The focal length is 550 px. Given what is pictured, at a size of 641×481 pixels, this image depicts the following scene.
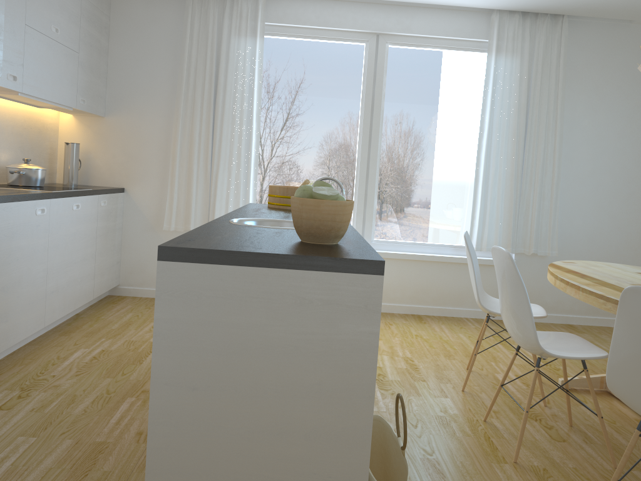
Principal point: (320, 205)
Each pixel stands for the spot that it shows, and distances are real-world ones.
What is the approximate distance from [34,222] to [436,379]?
2561mm

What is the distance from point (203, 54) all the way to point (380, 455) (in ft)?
12.2

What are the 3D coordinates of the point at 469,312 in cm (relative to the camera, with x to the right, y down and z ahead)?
(134, 96, 497)

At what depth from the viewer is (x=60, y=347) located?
3.43 metres

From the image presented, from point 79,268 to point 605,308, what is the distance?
3356mm

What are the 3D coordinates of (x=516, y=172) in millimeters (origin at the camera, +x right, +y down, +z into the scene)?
(1702, -287, 4821)

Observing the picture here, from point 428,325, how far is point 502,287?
2.14 metres

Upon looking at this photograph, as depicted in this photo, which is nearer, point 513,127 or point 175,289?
point 175,289

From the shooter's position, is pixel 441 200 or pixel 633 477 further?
pixel 441 200

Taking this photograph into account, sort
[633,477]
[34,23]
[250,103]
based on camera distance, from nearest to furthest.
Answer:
[633,477]
[34,23]
[250,103]

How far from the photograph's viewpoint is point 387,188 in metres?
5.00

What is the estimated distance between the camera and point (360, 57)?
493 cm

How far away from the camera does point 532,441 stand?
102 inches

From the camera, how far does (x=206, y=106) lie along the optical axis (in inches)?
187

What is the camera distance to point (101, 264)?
14.5ft

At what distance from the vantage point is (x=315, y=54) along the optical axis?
4918 mm

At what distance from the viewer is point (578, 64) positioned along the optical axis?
16.0 ft

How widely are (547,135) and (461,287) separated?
1538 mm

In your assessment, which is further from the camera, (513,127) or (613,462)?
(513,127)

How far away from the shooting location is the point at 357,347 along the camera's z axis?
1483 mm

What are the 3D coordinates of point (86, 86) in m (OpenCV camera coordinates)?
(-1.85, -0.94, 4.37)

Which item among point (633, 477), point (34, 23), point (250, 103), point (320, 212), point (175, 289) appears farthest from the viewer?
point (250, 103)

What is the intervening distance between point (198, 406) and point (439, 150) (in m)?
3.92
